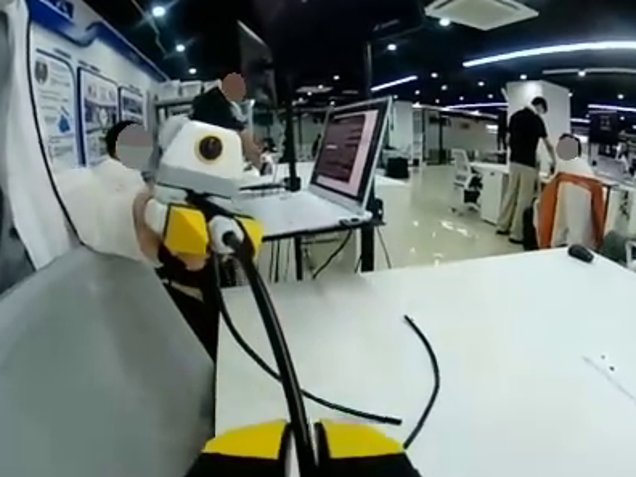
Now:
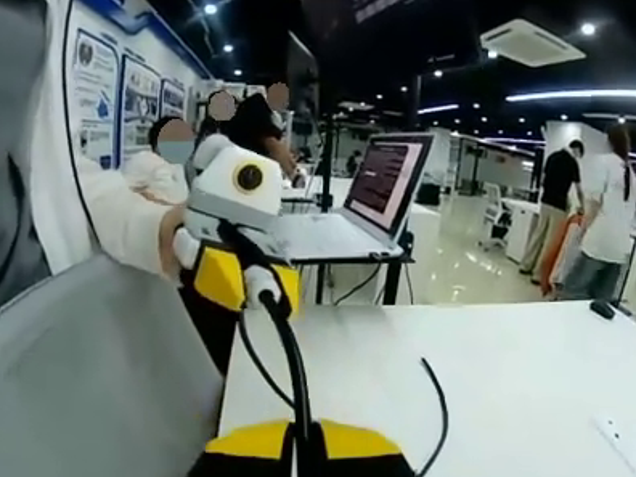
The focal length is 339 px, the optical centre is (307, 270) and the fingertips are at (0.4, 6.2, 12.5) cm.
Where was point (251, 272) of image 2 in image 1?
[215, 221]
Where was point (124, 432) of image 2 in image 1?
[115, 419]
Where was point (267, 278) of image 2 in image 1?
[230, 224]
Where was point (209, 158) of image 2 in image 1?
[171, 136]
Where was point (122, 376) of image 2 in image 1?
[111, 364]
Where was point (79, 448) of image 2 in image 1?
[75, 437]
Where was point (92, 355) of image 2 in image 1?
[81, 343]
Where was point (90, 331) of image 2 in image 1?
[76, 320]
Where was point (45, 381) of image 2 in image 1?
[38, 371]
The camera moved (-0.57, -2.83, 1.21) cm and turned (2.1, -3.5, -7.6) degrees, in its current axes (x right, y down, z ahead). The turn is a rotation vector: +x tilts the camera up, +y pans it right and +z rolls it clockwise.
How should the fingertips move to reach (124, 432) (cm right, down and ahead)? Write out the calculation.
Same point in image 1: (115, 419)
Lens distortion: too large to triangulate
Depth by eye: about 26.6 cm
Right of the camera: about -17.8 cm
Down from the camera: about 15.7 cm
From the fingertips = (right, down, depth) - fingertips = (-17.8, 15.7, 26.6) - (0.4, 6.2, 12.5) = (-18.2, 9.5, 14.1) cm
Between the fingers? no
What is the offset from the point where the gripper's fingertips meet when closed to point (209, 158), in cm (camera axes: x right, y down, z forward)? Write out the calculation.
Same point in image 1: (171, 136)
Lens distortion: too large to triangulate
Depth by eye: about 27.3 cm
Right of the camera: about -8.5 cm
Down from the camera: about -9.7 cm
From the fingertips = (right, down, depth) - fingertips = (-8.5, -9.7, 27.3) - (0.4, 6.2, 12.5) = (-8.9, -15.9, 14.8) cm
Between the fingers? no
